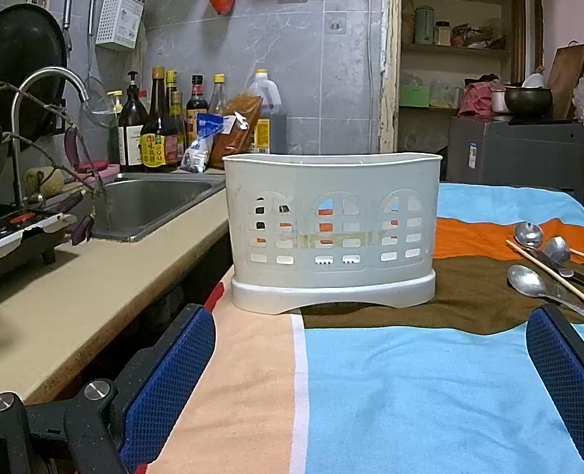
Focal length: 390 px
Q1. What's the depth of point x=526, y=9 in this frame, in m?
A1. 1.636

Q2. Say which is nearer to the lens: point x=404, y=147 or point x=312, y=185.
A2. point x=312, y=185

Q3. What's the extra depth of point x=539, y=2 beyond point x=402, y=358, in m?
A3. 1.261

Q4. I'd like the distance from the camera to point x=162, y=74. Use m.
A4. 0.871

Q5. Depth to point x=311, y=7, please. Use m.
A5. 0.904

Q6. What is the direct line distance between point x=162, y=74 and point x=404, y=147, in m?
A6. 1.634

